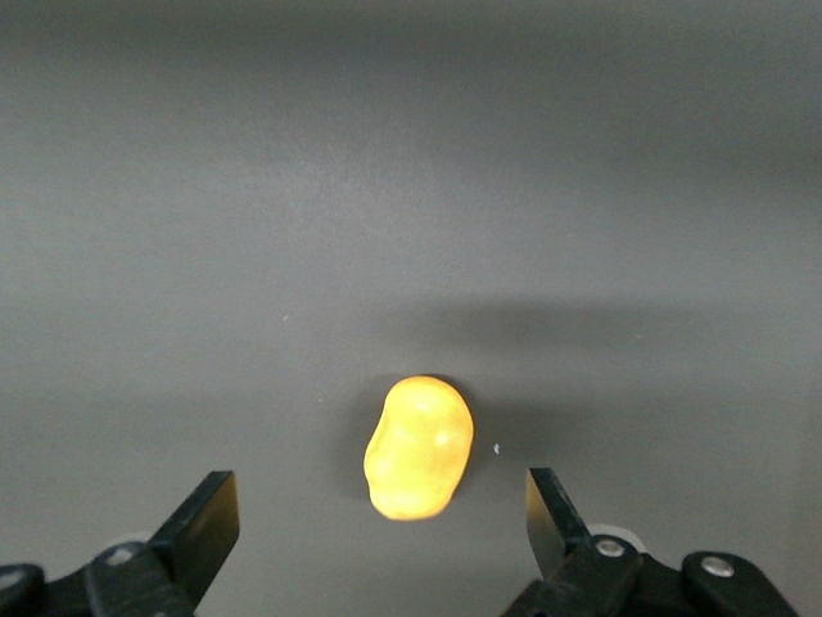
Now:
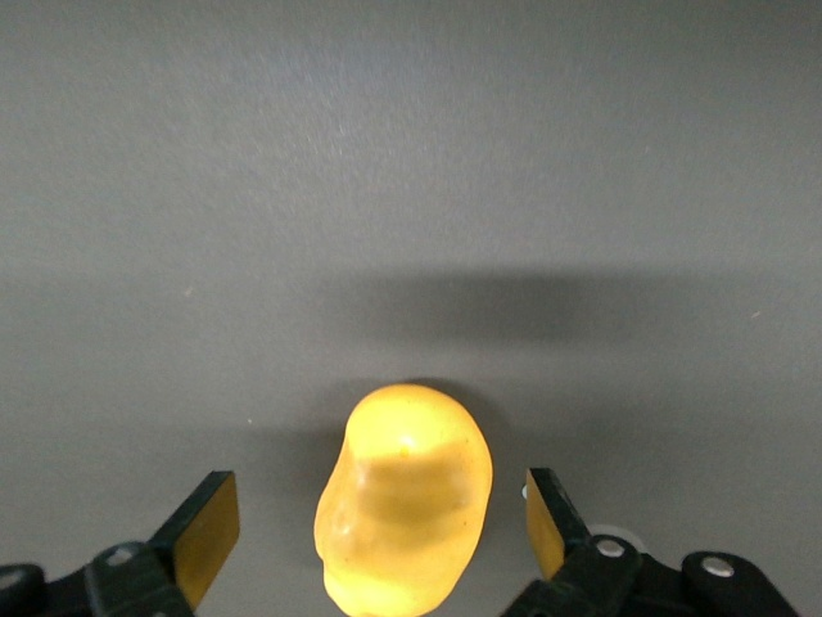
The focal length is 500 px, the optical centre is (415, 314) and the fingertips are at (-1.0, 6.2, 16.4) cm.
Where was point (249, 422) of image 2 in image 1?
[319, 401]
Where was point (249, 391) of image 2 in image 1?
[321, 381]
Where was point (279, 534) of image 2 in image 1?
[335, 474]
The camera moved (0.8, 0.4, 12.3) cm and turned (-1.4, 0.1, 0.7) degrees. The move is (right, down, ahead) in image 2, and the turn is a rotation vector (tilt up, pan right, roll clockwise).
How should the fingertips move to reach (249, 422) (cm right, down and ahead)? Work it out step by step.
Same point in image 1: (319, 401)
Lens distortion: small
Corrected for the turn = (319, 401) rotated by (1.4, -0.1, -0.7) degrees = (319, 390)
Shift in x = 319 - 249 = 70 px
Pixels from centre = 319 - 415 = -96 px
Depth = (focal length * move right - pixels from centre * move ahead) / shift = (500 * 0.8 - (-96) * 12.3) / 70 = (400 - (-1180.8)) / 70 = 1580.8 / 70 = 22.6 cm
Right of the camera = (x - centre x) * depth / focal length = (249 - 415) * 22.6 / 500 = -7.5 cm
Down from the camera = (y - centre y) * depth / focal length = (422 - 314) * 22.6 / 500 = 4.9 cm
Offset = (right, down, depth) - fingertips = (-7.5, 4.9, 22.6) - (-1.0, 6.2, 16.4) = (-6.5, -1.3, 6.2) cm
Between the fingers? no
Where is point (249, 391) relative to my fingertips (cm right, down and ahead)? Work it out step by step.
Same point in image 1: (321, 381)
Lens distortion: small
Corrected for the turn = (321, 381) rotated by (1.4, -0.1, -0.7) degrees = (321, 370)
Shift in x = 321 - 249 = 72 px
Pixels from centre = 321 - 415 = -94 px
Depth = (focal length * move right - pixels from centre * move ahead) / shift = (500 * 0.8 - (-94) * 12.3) / 72 = (400 - (-1156.2)) / 72 = 1556.2 / 72 = 21.6 cm
Right of the camera = (x - centre x) * depth / focal length = (249 - 415) * 21.6 / 500 = -7.2 cm
Down from the camera = (y - centre y) * depth / focal length = (391 - 314) * 21.6 / 500 = 3.3 cm
Offset = (right, down, depth) - fingertips = (-7.2, 3.3, 21.6) - (-1.0, 6.2, 16.4) = (-6.2, -2.9, 5.2) cm
Between the fingers? no
